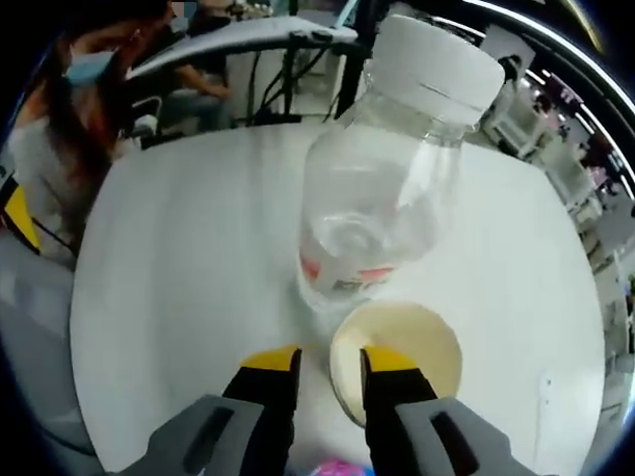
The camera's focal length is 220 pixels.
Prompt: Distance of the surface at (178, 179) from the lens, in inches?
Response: Estimated at 8.9 in.

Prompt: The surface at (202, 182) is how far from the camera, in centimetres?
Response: Close to 22.6 cm.

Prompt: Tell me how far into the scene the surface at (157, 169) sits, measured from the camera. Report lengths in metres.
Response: It's about 0.232 m away.

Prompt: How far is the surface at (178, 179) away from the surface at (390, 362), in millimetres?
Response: Roughly 280 mm.

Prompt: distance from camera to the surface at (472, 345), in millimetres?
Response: Maybe 163 mm.

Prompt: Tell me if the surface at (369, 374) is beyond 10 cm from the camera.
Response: No

